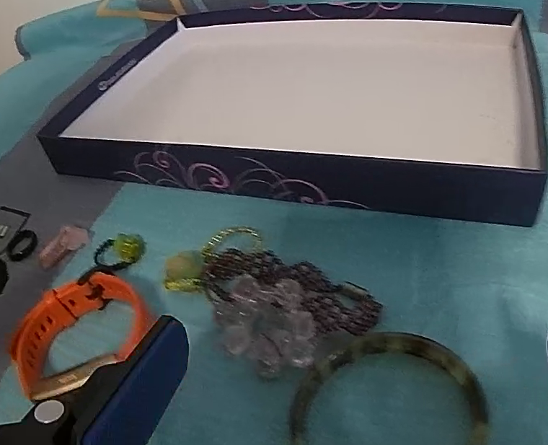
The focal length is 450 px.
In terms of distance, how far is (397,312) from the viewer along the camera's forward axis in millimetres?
156

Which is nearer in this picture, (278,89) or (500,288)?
(500,288)

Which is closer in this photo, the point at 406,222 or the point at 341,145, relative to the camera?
the point at 406,222

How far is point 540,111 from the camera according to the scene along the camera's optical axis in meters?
0.176

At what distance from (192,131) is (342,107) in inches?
3.76

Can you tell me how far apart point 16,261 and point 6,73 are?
429mm

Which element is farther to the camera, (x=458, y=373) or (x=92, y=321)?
(x=92, y=321)

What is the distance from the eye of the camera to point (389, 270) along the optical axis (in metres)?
0.170

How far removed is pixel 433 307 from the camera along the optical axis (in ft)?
0.501

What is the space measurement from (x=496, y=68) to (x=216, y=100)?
19.2 centimetres

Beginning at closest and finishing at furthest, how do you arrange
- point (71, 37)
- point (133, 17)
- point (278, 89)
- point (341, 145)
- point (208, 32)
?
point (341, 145), point (278, 89), point (208, 32), point (133, 17), point (71, 37)

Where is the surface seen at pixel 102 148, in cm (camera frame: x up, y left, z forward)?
(4.0, 10.0, 23.9)

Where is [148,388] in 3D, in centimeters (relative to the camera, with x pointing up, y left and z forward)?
(-3.7, 3.0, 9.3)

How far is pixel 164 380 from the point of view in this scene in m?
0.101

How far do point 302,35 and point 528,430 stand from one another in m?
0.312

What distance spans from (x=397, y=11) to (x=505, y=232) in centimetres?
20.5

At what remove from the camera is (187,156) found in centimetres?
21.4

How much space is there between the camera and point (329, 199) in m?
0.198

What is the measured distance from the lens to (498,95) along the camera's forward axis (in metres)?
0.234

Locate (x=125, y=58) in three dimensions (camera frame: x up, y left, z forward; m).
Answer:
(0.129, 0.126, 0.329)

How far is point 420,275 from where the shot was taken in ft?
0.539

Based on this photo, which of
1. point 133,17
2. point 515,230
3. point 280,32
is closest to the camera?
point 515,230

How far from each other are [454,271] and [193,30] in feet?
1.054
